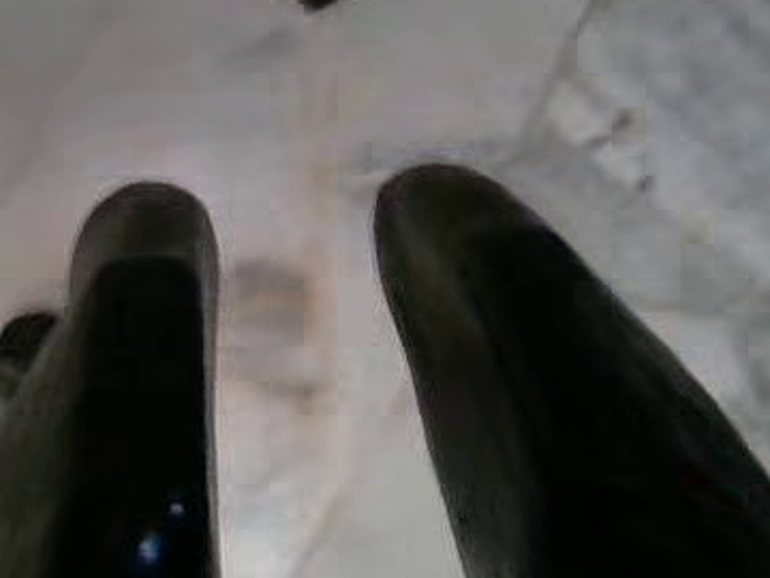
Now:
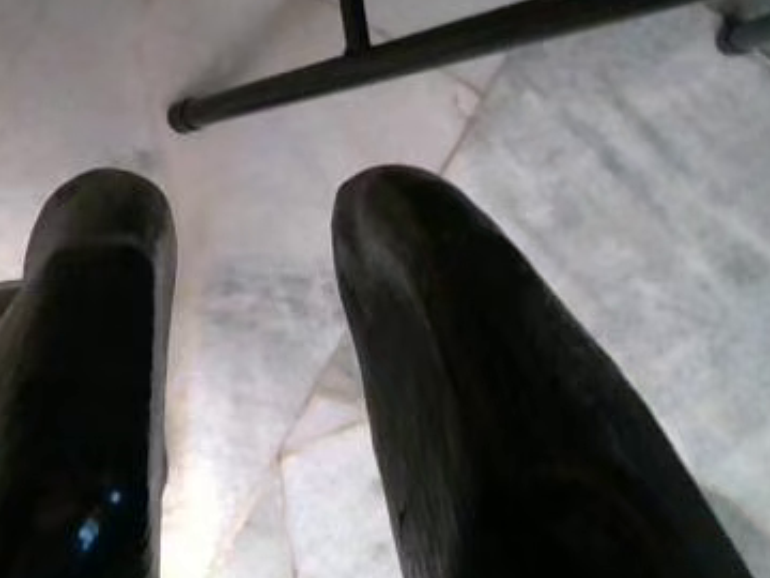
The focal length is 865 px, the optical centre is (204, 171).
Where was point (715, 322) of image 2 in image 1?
out of view
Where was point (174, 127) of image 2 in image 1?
[302, 8]
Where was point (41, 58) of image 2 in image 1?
out of view
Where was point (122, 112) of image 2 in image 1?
out of view
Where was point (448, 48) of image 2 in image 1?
out of view
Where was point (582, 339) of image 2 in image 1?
on the gripper
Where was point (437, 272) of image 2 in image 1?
on the gripper
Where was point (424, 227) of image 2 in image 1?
on the gripper
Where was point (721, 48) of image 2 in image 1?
out of view
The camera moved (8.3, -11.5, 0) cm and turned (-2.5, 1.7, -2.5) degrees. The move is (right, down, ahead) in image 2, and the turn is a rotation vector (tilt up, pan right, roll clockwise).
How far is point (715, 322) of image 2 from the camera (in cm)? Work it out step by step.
Same point in image 1: out of view, so can't triangulate
Depth ≈ 69.1 cm
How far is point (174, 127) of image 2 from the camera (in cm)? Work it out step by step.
Same point in image 1: (302, 8)
Lens distortion: small
With the camera's turn undone = (302, 8) rotated by (2.5, -1.7, 2.5) degrees = (285, -27)
Parallax in y = -27 − 127 = -154 px
Pixels from centre = -27 − 171 = -198 px
Depth = (focal length × move down − pixels from centre × move ahead) ÷ parallax = (865 × (-11.5) − (-198) × 0) ÷ (-154) = (-9947.5 − 0) ÷ (-154) = -9947.5 ÷ (-154) = 64.6 cm
